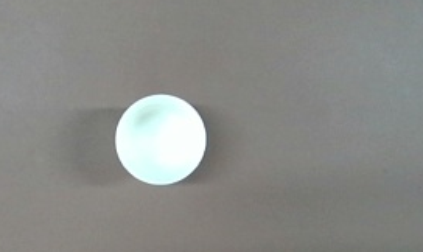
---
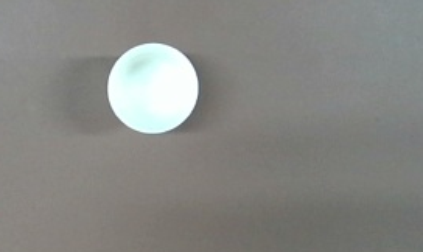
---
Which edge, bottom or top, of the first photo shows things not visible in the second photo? Top
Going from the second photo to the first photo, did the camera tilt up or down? Up
